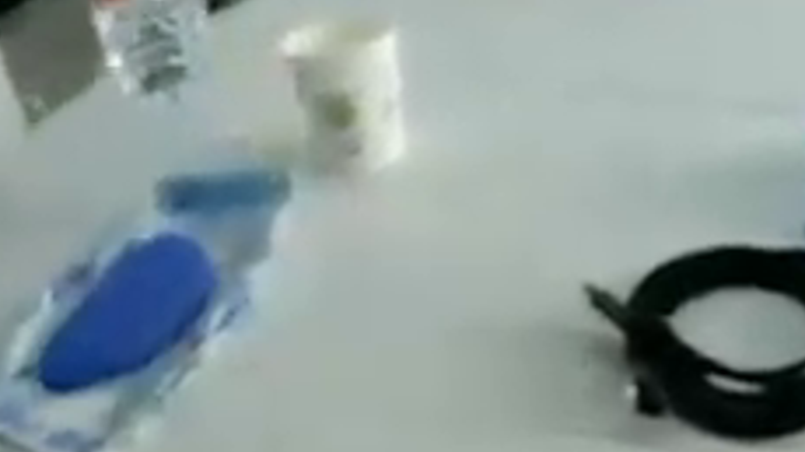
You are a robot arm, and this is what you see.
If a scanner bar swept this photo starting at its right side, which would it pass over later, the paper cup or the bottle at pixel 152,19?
the bottle
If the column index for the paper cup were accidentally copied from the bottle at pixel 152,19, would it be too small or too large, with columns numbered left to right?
too small
